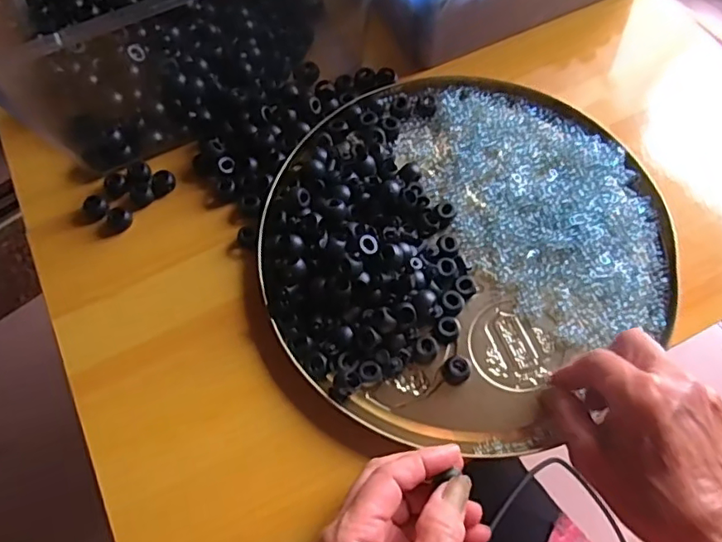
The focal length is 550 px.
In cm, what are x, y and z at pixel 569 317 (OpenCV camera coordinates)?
(14.5, 3.3, 38.3)

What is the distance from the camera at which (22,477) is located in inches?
36.96

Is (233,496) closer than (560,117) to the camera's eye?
Yes

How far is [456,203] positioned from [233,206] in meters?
0.172

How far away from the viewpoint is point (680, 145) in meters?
0.554

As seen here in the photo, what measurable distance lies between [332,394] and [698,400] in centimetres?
20.9

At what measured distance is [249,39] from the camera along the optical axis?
472mm

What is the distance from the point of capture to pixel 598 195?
1.340 ft

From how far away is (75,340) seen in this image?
393 mm

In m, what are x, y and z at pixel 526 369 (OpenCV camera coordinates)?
(0.112, 0.067, 0.374)

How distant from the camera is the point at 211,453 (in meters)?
0.365

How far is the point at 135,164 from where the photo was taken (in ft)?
1.434

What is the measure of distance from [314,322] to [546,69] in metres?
0.395

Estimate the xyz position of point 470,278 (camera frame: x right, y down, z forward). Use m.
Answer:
(0.079, 0.005, 0.394)

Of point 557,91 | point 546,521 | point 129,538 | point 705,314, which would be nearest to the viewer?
point 129,538

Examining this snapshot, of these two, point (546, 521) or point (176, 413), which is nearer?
point (176, 413)

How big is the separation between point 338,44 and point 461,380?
0.999 feet

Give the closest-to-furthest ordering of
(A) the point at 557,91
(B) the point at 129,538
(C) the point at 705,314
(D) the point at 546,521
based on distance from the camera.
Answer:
(B) the point at 129,538, (C) the point at 705,314, (D) the point at 546,521, (A) the point at 557,91

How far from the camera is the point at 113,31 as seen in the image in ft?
1.506

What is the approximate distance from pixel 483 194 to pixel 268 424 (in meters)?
0.230

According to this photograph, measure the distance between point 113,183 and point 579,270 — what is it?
1.168 ft

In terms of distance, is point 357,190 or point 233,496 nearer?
point 233,496

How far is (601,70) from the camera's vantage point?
1.938ft
